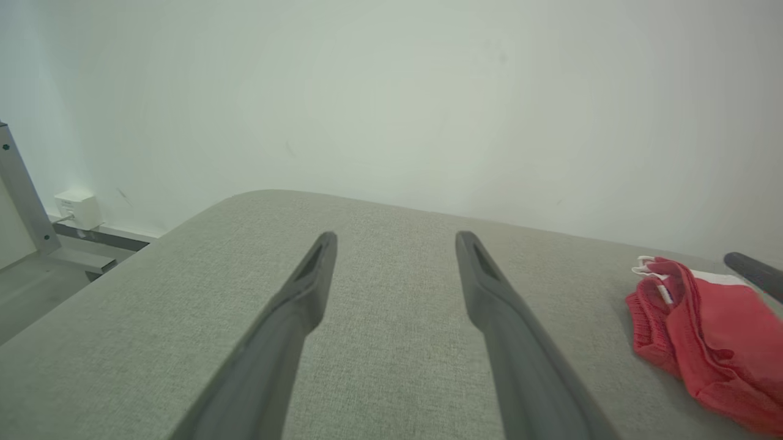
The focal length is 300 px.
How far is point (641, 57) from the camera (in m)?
0.494
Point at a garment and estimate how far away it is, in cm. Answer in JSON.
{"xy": [716, 324], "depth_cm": 22.2}
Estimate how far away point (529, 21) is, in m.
0.495
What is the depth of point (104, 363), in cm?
20.8
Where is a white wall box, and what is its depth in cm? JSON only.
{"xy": [77, 208], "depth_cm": 73.9}
